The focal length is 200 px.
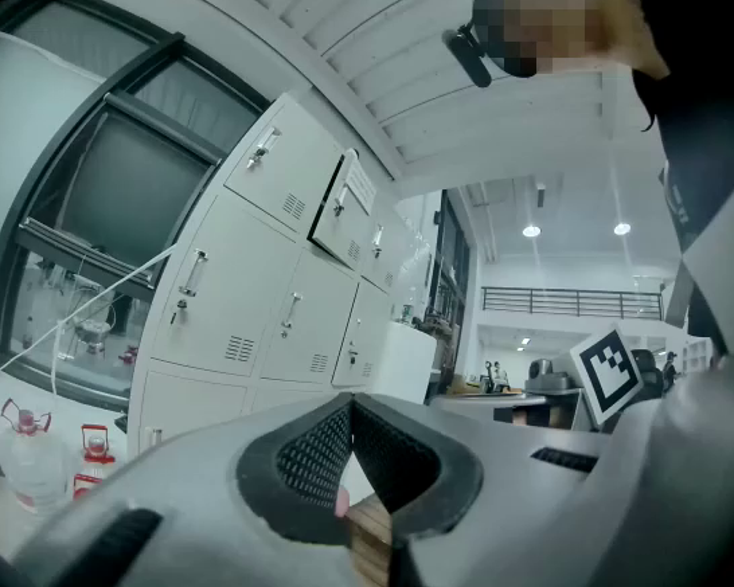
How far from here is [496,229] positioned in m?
5.139

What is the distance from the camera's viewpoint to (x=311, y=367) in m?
0.654

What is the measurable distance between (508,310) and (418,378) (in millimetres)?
5660

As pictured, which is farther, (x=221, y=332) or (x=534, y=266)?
(x=534, y=266)

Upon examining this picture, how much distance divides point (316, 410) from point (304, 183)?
2.265ft

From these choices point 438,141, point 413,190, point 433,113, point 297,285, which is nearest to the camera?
point 297,285

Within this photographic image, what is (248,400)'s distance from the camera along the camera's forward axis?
0.476 meters

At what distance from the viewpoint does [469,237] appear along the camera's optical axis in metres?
5.194

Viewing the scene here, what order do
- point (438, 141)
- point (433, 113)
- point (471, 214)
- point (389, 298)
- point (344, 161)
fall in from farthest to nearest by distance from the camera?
1. point (471, 214)
2. point (438, 141)
3. point (433, 113)
4. point (389, 298)
5. point (344, 161)

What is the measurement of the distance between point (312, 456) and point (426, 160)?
225.0cm

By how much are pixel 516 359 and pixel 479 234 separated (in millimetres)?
3839

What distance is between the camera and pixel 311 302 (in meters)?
0.647

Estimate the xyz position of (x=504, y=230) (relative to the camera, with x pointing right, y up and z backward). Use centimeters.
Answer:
(392.5, 177.8, -507.8)

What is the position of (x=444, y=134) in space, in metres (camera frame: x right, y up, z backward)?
(0.693, 1.373, -1.452)

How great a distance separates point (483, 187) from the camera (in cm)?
410.2

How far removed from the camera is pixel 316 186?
64.0 centimetres

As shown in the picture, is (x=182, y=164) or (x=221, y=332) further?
(x=182, y=164)

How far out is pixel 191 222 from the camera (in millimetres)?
357

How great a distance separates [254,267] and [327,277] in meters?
0.260

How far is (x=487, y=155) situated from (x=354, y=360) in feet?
6.227

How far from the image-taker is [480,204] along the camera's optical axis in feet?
15.103

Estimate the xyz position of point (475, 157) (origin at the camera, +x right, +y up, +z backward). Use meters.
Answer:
(0.954, 1.169, -1.466)
